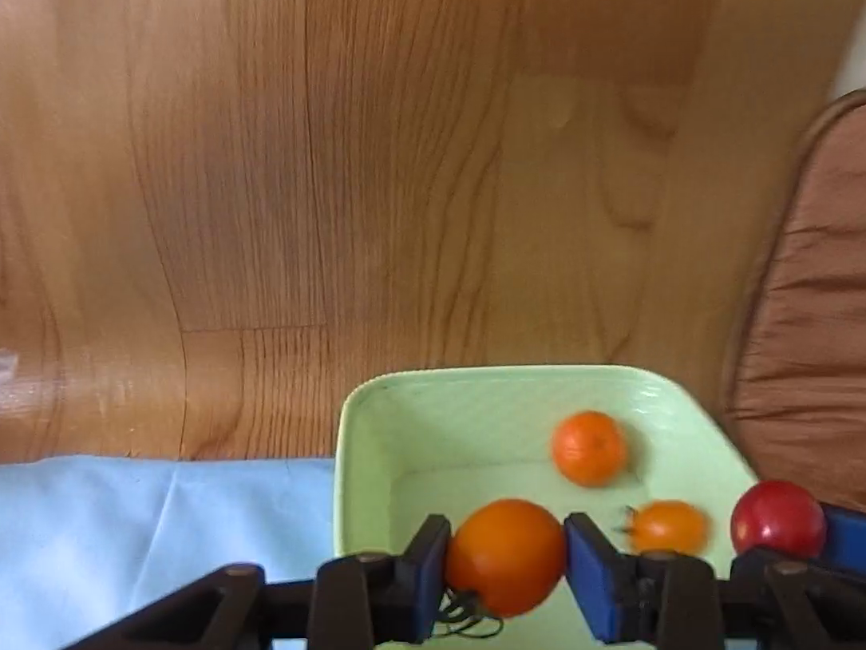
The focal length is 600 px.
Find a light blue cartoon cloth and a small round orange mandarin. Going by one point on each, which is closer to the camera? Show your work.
Light blue cartoon cloth: pixel (102, 529), depth ≈ 22.9 cm
Small round orange mandarin: pixel (589, 446), depth ≈ 26.6 cm
Depths: 22.9 < 26.6
Closer: light blue cartoon cloth
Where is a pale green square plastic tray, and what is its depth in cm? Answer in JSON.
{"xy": [373, 433], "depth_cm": 26.1}
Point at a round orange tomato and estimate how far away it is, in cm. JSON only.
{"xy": [505, 558], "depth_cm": 13.3}
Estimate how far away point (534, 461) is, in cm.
30.1
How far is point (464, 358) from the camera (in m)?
0.34
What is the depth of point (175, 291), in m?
0.28
